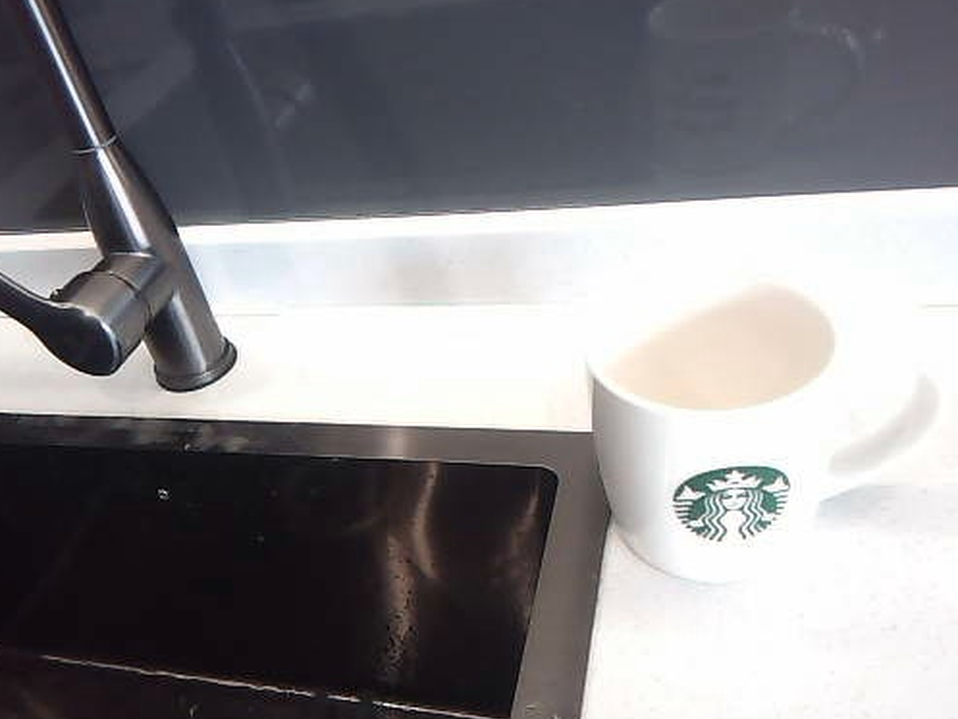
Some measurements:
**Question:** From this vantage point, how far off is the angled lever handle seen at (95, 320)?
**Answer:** The depth is 0.417 m.

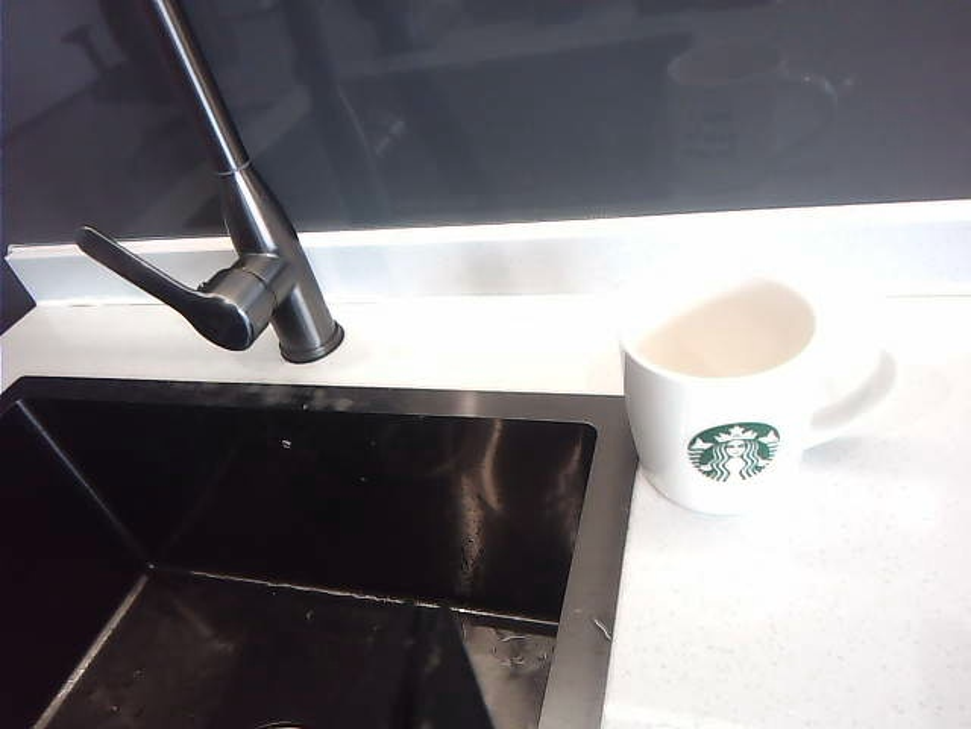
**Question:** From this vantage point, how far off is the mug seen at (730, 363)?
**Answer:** The depth is 0.333 m.

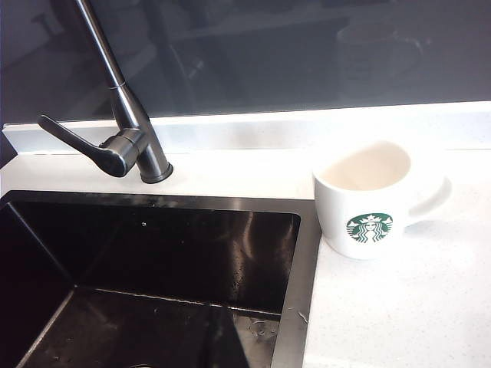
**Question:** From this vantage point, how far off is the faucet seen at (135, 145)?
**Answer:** The depth is 0.446 m.

